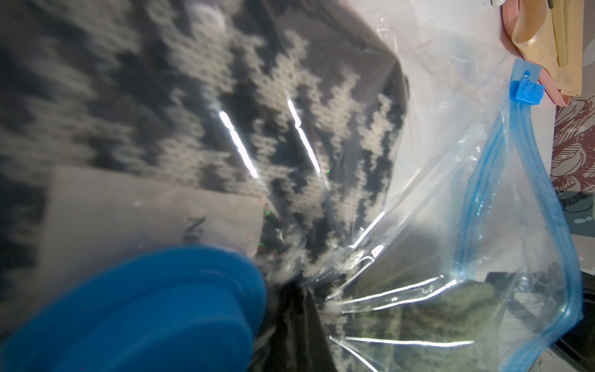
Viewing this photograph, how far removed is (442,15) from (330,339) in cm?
23.2

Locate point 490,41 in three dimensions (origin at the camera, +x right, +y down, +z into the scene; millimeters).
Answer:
(207, -140, 222)

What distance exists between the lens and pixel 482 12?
0.676 ft

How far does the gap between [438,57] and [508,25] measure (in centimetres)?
16.1

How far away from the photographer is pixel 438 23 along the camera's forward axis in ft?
0.530

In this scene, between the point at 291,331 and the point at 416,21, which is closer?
the point at 291,331

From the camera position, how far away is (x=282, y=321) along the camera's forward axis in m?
0.078

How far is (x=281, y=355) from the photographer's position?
6.4cm

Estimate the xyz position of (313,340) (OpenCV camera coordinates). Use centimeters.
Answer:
(0.5, 4.7, 6.7)

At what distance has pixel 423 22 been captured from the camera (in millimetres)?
151

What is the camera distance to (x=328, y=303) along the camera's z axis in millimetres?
108

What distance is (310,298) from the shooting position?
0.283 feet

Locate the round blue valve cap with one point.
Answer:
(145,305)

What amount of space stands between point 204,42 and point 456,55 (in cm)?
21.8

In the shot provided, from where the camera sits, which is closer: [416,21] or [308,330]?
[308,330]

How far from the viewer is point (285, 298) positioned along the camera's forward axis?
0.092 meters

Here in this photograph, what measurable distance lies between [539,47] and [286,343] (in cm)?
38.7
